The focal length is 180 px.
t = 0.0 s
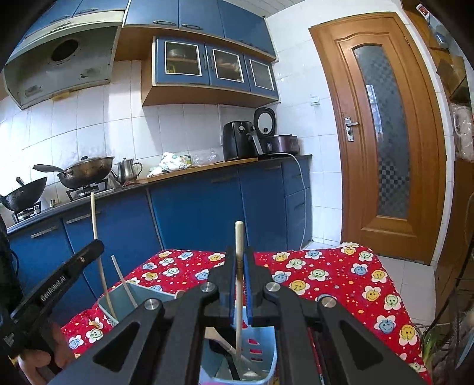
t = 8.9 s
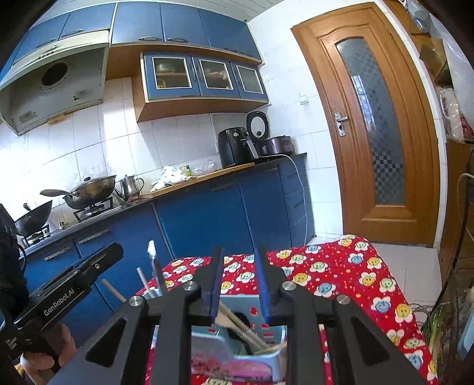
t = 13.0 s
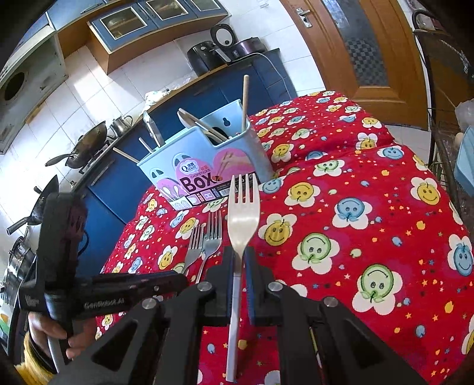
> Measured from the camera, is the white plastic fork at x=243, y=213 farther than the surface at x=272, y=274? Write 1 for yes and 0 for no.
1
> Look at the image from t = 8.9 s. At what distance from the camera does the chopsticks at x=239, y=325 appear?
0.177 m.
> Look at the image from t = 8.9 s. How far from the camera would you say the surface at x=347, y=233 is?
1.317 m.
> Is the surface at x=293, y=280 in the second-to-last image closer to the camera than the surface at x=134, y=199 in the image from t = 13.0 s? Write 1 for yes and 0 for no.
1
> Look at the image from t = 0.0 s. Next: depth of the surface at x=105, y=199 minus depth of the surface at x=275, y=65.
-0.763 m.
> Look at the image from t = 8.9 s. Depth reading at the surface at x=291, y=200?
1.317 m.
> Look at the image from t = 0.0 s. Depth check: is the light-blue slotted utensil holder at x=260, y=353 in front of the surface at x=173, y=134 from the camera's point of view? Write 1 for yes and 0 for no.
1
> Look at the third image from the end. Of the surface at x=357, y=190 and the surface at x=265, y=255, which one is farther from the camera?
The surface at x=357, y=190.
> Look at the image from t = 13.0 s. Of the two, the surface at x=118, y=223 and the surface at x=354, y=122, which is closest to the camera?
The surface at x=354, y=122.
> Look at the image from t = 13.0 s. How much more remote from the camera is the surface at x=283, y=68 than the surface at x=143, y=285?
1.045 m.
